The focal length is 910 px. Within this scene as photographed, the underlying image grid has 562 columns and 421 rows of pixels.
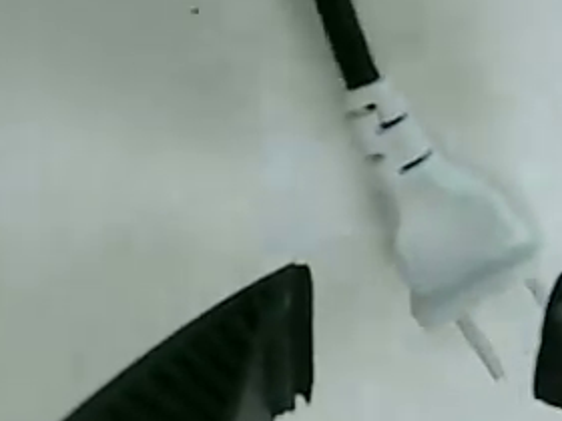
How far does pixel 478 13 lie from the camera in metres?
0.131

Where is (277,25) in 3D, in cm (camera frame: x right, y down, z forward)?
(0.0, -2.7, 13.4)

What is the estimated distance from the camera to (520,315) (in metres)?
0.153

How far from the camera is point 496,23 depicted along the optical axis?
0.430 ft

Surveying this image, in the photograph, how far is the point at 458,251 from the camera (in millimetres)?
148

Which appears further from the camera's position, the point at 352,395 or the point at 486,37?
the point at 352,395

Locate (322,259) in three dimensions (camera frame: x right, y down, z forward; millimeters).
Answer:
(7, 8, 151)

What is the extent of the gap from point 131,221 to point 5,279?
0.025 metres

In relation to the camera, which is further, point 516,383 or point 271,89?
point 516,383

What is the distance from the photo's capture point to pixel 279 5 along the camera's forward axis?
0.435 feet

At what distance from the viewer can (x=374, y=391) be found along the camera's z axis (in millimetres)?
163

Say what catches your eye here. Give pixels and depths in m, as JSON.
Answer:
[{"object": "white two-prong plug", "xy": [450, 233], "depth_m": 0.147}]

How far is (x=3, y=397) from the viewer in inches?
6.65

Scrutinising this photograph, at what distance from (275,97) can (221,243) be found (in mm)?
28

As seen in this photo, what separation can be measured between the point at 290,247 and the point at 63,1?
0.052 m

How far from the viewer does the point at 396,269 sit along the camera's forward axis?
0.495 ft
